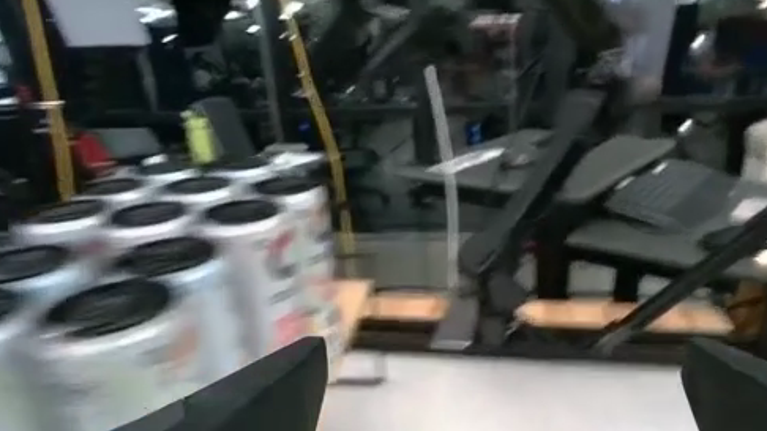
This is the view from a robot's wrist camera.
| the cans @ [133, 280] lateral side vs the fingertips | left |
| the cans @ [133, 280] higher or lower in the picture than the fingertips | higher |
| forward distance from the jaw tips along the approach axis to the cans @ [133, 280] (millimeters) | 127 |
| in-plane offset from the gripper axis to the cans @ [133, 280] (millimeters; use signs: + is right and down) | -163, 32 |
